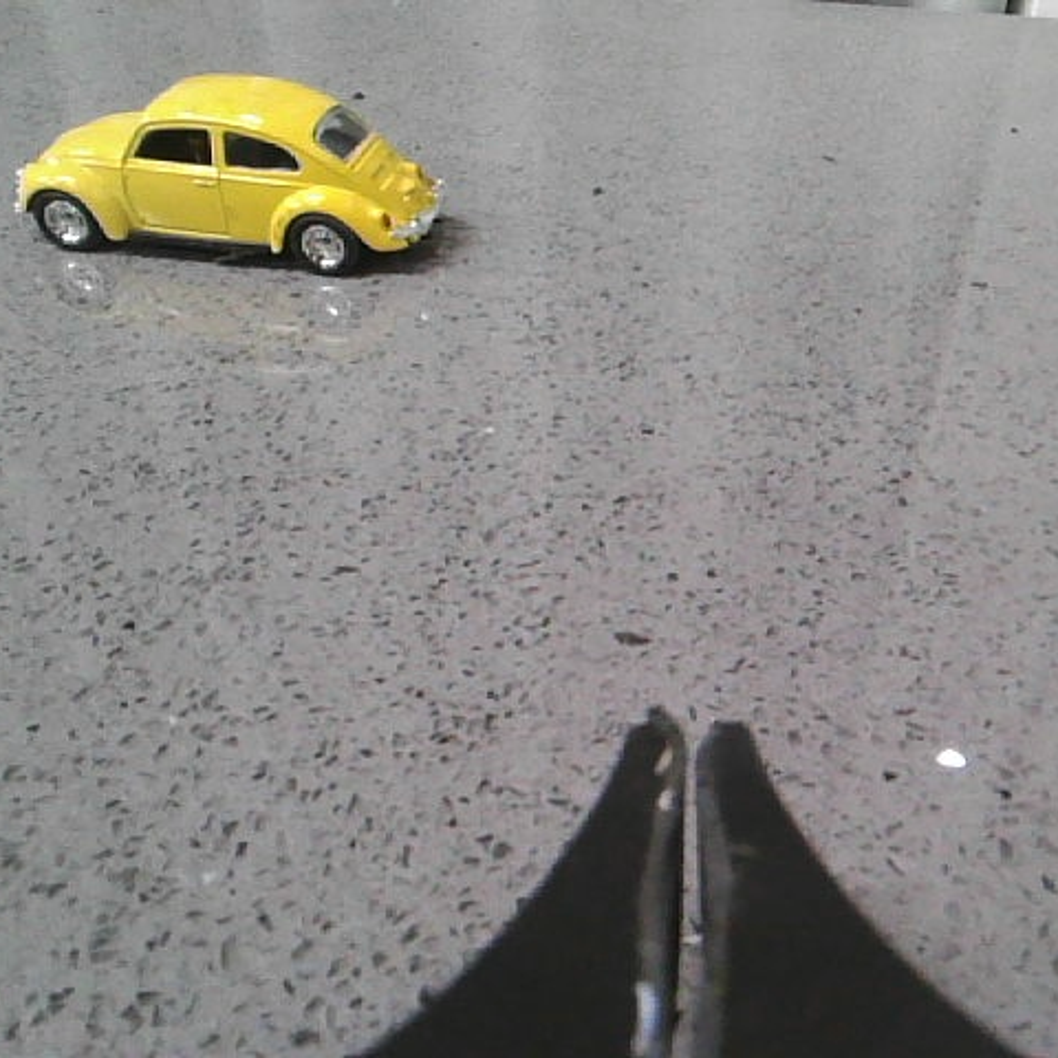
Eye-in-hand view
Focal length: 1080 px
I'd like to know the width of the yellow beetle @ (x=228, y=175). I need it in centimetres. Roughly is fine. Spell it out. four centimetres
